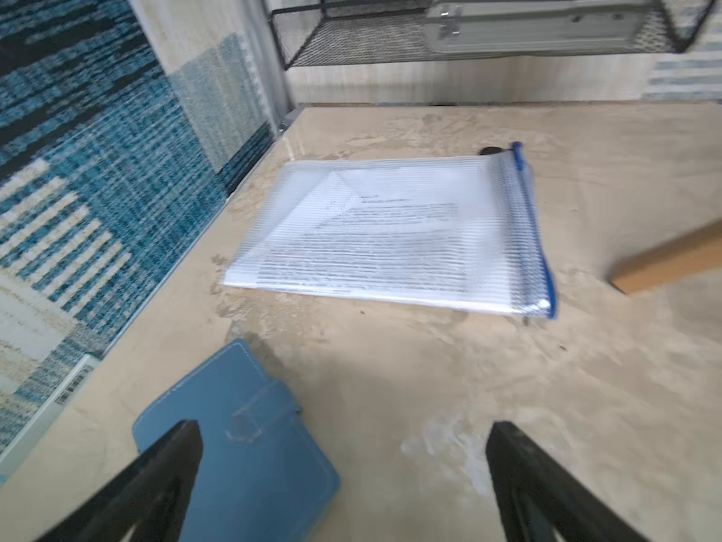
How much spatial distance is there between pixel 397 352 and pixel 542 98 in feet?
1.101

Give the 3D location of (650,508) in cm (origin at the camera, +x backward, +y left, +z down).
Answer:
(-13.5, -12.1, 9.3)

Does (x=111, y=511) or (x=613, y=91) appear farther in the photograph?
(x=613, y=91)

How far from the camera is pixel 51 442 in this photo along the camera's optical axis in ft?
0.606

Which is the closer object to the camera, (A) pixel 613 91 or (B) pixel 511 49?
(B) pixel 511 49

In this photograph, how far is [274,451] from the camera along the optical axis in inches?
5.84

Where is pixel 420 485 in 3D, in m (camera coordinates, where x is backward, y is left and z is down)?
(-0.149, -0.028, 0.096)

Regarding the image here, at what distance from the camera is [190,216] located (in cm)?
34.1

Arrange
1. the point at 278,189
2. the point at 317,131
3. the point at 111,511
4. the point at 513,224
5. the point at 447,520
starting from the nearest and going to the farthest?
the point at 111,511, the point at 447,520, the point at 513,224, the point at 278,189, the point at 317,131

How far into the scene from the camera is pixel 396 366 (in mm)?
183

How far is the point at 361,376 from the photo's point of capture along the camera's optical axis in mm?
183

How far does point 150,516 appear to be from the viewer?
0.244ft

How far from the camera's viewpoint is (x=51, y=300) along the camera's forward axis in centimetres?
23.6

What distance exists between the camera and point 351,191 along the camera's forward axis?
278 mm

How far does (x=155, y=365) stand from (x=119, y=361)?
0.108 ft

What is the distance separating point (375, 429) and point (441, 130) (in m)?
0.291

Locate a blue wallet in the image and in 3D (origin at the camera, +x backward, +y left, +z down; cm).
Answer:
(238, 450), at (-14.9, 6.1, 8.3)

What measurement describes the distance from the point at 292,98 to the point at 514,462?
474 mm
